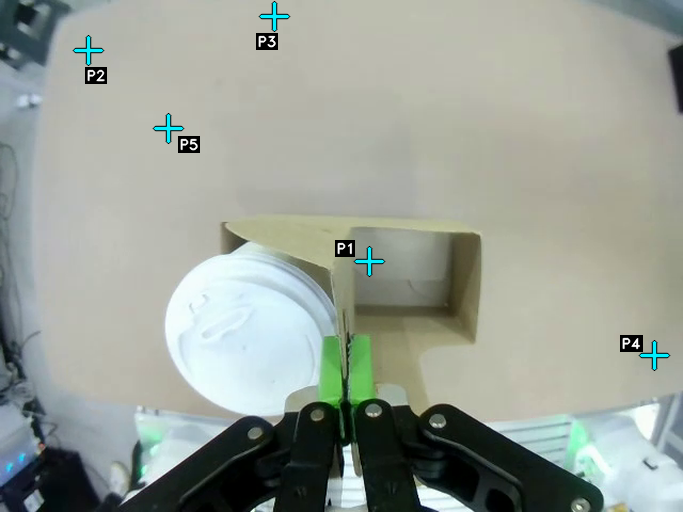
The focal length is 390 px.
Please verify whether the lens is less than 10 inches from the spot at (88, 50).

Nope

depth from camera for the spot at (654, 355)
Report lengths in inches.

17.5

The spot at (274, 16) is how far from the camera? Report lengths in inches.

16.5

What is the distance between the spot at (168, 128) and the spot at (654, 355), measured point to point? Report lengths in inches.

30.4

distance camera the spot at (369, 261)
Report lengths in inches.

17.7

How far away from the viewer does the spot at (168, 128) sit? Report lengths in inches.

17.4

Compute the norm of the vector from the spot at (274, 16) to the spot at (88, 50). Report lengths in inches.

11.7

